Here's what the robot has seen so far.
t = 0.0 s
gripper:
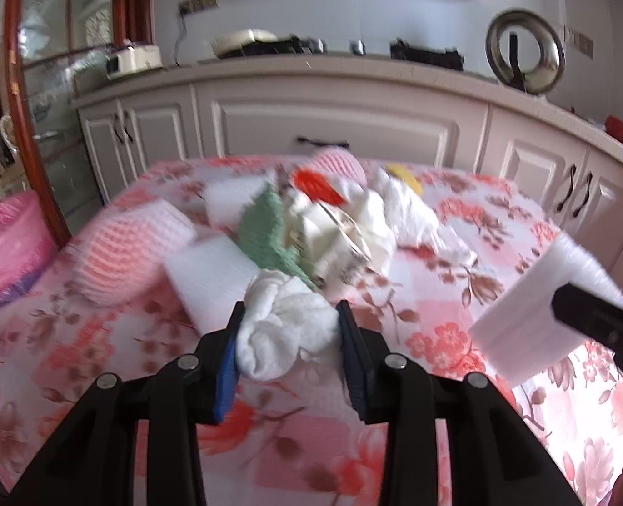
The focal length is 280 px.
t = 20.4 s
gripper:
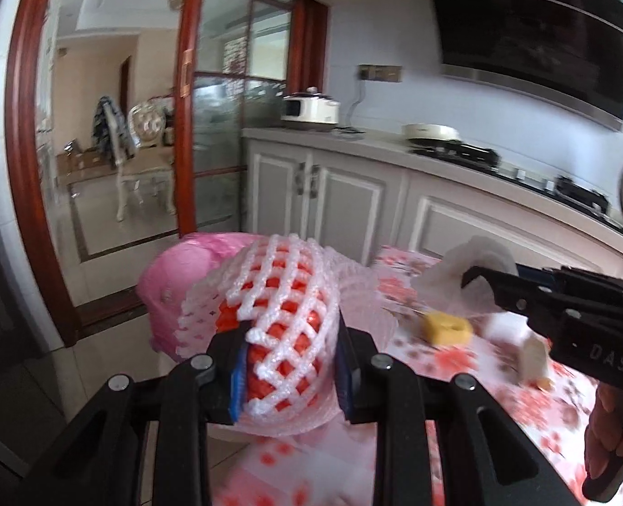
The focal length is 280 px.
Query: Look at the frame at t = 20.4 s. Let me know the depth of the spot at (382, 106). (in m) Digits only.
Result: 1.28
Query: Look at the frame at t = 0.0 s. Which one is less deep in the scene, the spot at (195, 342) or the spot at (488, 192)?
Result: spot at (195, 342)
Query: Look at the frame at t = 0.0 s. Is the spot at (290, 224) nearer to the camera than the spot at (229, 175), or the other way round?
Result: spot at (290, 224)
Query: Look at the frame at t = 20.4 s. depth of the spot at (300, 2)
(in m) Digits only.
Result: 1.13
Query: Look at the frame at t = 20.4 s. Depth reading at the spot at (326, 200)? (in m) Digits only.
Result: 1.01
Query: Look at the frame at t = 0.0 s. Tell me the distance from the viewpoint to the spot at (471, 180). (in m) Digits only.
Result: 0.48
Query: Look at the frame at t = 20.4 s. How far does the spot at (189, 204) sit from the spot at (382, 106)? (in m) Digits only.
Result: 1.08
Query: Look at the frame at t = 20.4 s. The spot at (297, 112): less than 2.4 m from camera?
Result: yes
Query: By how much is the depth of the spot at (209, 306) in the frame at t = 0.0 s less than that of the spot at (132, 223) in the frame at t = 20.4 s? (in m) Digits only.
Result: 1.83
